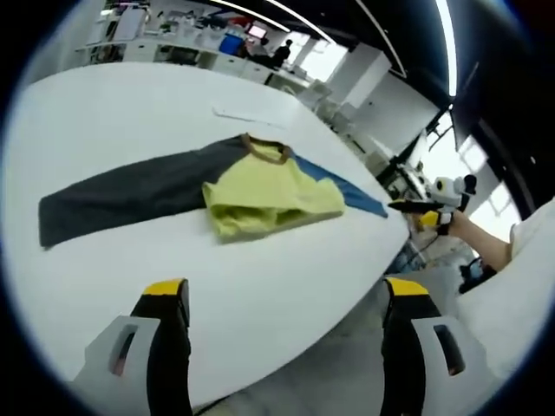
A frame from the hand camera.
Please identify which of the spot at (248, 352) and the spot at (357, 146) is nearest the camera. Reply in plain English.
=> the spot at (248, 352)
Which one's further back, the spot at (311, 67) or the spot at (307, 95)? Reply in plain English.
=> The spot at (311, 67) sits farther back.
Ranking the spot at (395, 83) and the spot at (251, 295) by distance from the camera, which comes out farther? Reply in plain English.
=> The spot at (395, 83) sits farther back.
How far is the spot at (242, 150) from where the picture was taken? Reply in plain English.
=> The spot at (242, 150) sits about 0.39 metres away.
Not the pixel distance, the real one: how far is the spot at (248, 352) from the spot at (311, 67)? Reply in plain English.
=> ~6.22 metres
